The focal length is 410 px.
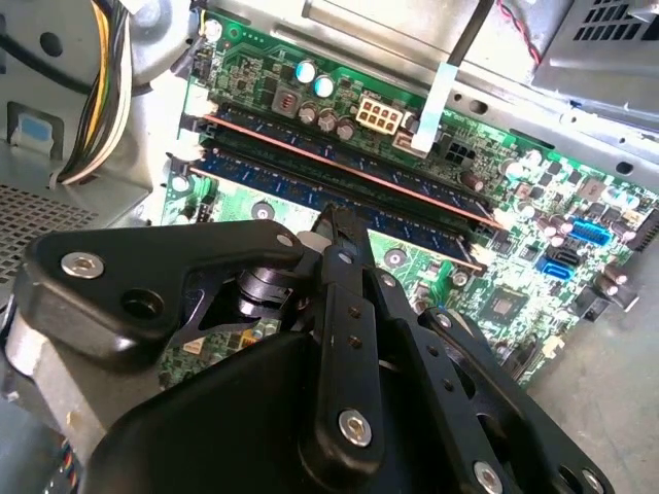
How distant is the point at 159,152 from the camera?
20.7 centimetres

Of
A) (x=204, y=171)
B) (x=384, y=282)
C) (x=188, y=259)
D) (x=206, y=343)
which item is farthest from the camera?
(x=206, y=343)

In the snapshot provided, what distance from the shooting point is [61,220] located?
0.543ft

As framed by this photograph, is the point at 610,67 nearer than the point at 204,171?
Yes

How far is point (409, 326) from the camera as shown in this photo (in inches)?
3.80

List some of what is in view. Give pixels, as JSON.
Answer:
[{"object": "blue sticks", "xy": [321, 196]}]

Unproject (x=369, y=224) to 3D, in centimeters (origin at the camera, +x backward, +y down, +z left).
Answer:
(-18.2, -1.0, -1.8)

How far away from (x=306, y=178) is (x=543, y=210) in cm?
12.3

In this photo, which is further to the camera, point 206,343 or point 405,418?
point 206,343

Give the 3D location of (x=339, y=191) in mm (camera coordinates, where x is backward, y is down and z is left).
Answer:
(-198, -26, -5)

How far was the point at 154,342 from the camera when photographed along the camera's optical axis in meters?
0.07

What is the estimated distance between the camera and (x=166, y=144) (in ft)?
0.67

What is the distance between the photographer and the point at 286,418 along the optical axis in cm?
6.6

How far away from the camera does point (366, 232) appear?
145 mm

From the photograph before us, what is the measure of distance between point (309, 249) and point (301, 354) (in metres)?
0.04

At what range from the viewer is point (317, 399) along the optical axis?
2.55 inches

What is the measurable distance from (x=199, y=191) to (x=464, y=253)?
13.5 cm

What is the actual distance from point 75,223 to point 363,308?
0.14 metres
